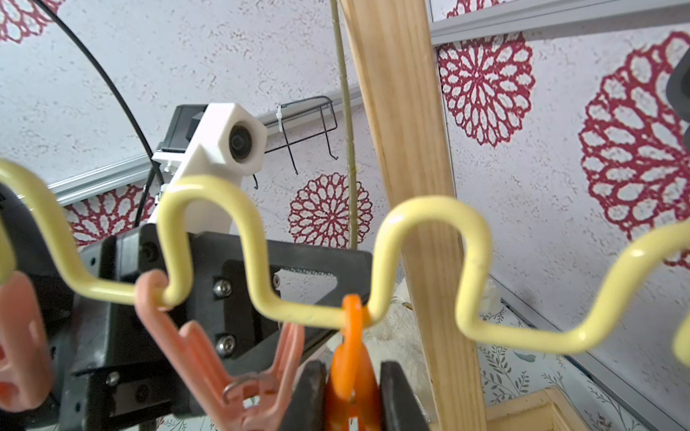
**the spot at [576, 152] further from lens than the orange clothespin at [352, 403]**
yes

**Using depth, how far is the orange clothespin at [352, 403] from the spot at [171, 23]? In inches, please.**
around 21.2 in

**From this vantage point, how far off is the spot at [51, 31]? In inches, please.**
around 16.6 in

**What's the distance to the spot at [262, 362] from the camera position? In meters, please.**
around 0.125 m

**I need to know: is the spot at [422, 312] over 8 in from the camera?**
yes

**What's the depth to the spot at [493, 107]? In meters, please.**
around 0.469 m

